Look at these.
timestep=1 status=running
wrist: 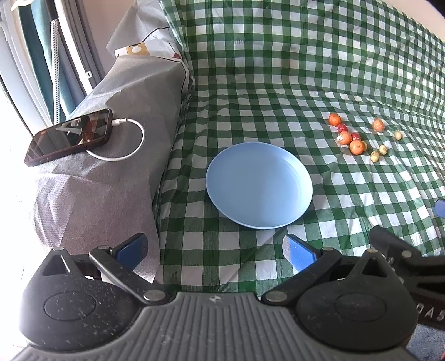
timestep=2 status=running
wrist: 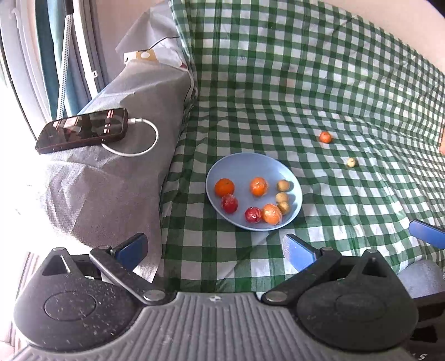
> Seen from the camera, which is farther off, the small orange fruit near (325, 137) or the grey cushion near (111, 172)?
The small orange fruit is further.
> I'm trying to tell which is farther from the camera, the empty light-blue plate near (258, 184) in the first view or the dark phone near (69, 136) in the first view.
The empty light-blue plate is the farther one.
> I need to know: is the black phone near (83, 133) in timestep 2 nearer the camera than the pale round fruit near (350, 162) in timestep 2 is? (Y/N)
Y
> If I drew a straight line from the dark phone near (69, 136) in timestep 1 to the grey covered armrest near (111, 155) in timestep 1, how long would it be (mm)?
Roughly 77 mm.
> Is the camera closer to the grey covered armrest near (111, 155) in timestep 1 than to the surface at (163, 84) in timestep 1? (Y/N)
Y
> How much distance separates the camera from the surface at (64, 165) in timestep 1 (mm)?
220 mm.
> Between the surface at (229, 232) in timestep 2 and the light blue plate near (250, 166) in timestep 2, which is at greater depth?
The light blue plate near (250, 166) in timestep 2, by depth.
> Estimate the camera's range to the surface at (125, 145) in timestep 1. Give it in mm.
It's roughly 270 mm from the lens.
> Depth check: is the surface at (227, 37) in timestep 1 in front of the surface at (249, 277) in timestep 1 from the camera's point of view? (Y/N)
N
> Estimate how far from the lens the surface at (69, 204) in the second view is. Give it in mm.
Approximately 196 mm.
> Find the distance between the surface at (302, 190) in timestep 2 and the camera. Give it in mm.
428 mm.
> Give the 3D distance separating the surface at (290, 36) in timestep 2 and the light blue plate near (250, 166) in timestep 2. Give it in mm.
Around 490 mm.
